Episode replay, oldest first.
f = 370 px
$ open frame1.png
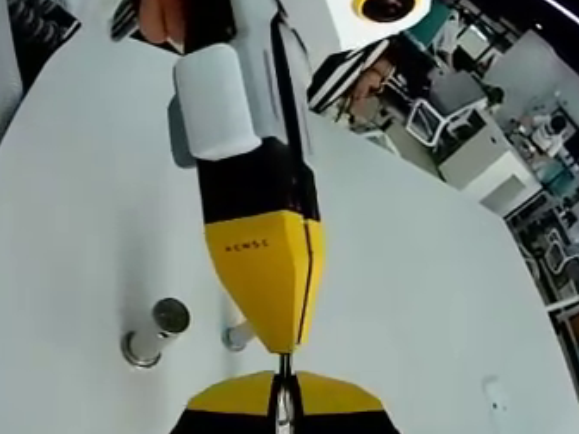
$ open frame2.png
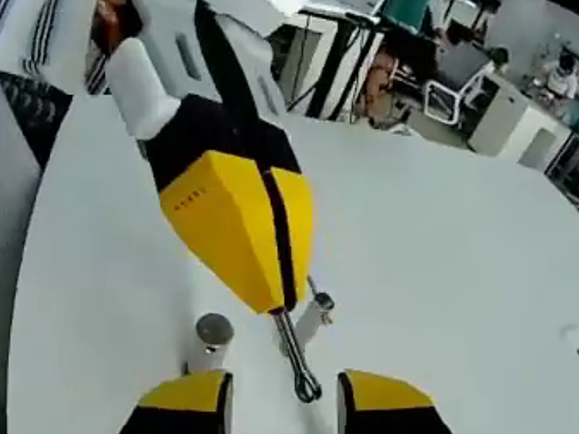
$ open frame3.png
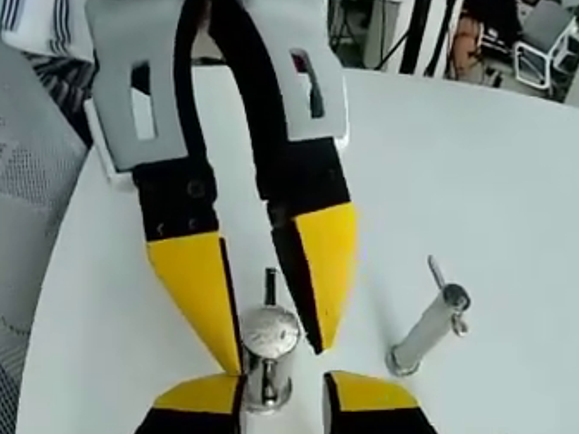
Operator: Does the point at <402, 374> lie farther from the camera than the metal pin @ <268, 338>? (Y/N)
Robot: Y.
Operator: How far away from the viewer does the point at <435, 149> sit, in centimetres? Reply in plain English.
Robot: About 32.4 cm from the camera.
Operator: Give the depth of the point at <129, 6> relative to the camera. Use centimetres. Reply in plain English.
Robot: 9.4 cm or so.
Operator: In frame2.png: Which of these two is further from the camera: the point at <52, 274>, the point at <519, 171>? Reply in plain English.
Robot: The point at <519, 171> is the more distant one.
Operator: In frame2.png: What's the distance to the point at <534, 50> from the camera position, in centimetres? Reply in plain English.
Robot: I'd say 415.2 cm.
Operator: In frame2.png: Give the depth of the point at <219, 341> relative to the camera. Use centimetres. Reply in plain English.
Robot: It's roughly 17.1 cm from the lens.
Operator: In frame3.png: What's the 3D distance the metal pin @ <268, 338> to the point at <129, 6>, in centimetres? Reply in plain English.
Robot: Looks like 11.4 cm.
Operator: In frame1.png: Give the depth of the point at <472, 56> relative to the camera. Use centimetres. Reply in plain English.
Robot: The point at <472, 56> sits about 498.7 cm away.
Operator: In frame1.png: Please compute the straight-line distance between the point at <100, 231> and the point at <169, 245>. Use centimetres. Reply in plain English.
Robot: Just about 5.4 cm.
